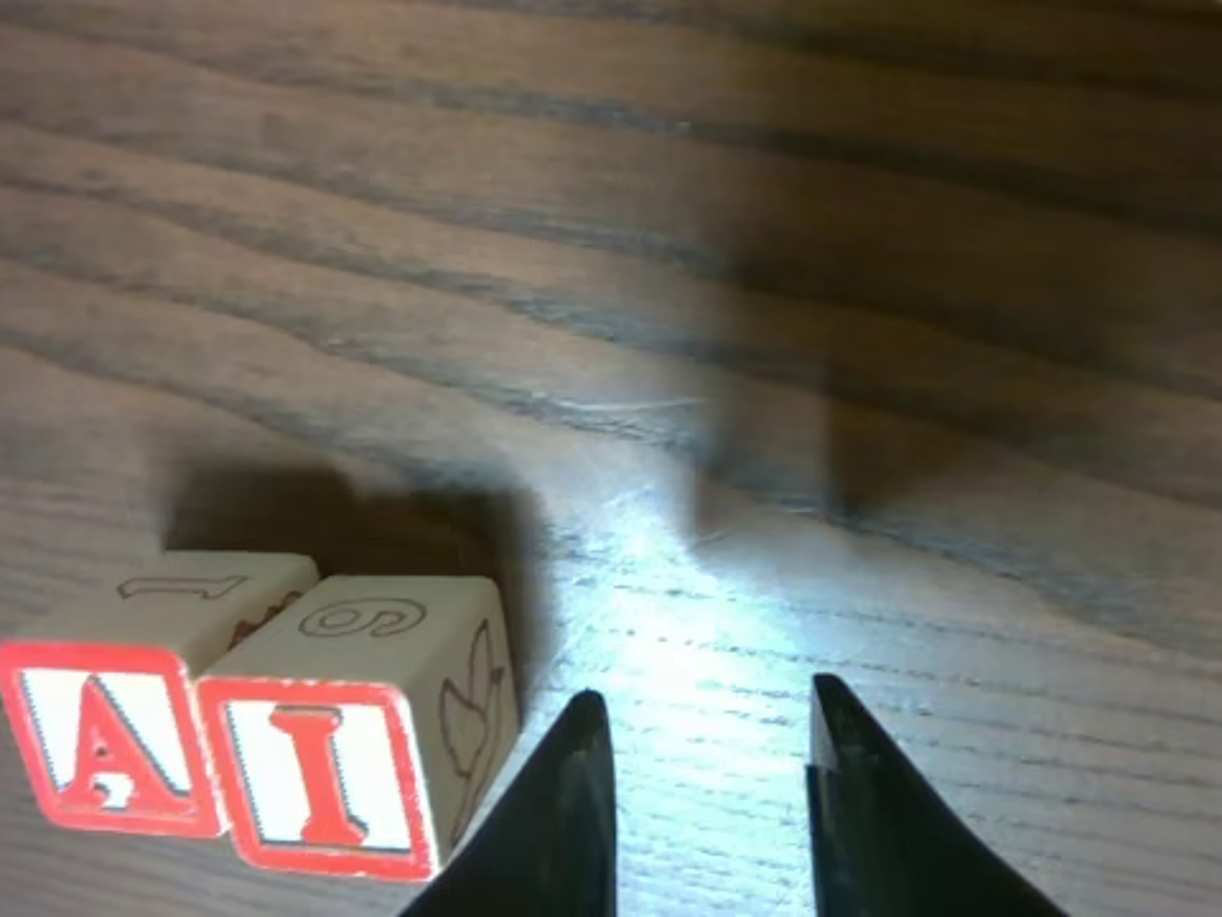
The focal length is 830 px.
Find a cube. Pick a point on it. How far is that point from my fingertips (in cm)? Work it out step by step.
Where the fingertips would meet: pixel (685, 758), depth ≈ 9.5 cm
Cube: pixel (98, 666), depth ≈ 10.6 cm
Forward = object depth − fingertip depth = 10.6 − 9.5 = 1.1 cm
Right of the fingertips ≈ -7.6 cm
Down from the fingertips ≈ -0.8 cm
Total distance = √(forward² + right² + down²) = √(1.1² + (-7.6)² + (-0.8)²) = 7.7 cm
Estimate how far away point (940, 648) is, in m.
0.117
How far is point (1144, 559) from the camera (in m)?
0.109
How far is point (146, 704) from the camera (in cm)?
10.6
